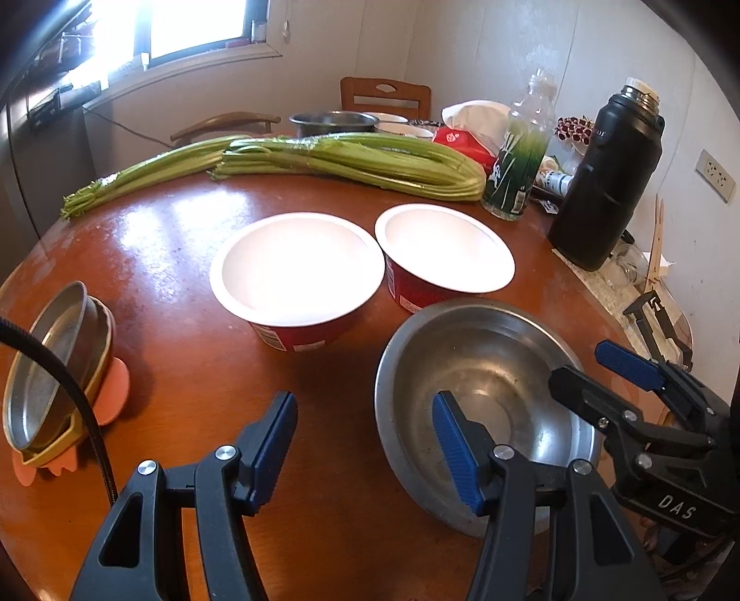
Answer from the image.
Estimate, in the real 3D scene, the distance from the point at (489, 290) to the point at (263, 300).
Answer: ~0.15 meters.
Determine whether the point at (263, 300) or the point at (303, 503) is closer to the camera.
Answer: The point at (303, 503).
Please report the distance between the lens and the point at (501, 341).
Answer: ~0.18 meters.
Estimate, in the real 3D scene, the distance from the point at (447, 95) to the point at (170, 217).
Answer: ~1.17 meters.
Not the pixel distance, the real one: how far is the point at (501, 341) from the point at (303, 503)?
Answer: ~0.16 meters.
How far into the scene is the point at (447, 95), counting from the camera?
Answer: ~0.87 meters.
Check if the point at (489, 290) is closer to camera than the point at (170, 217). Answer yes or no.
Answer: Yes.
Give me the range from the camera to the point at (332, 374).
Answer: ~0.18 meters.
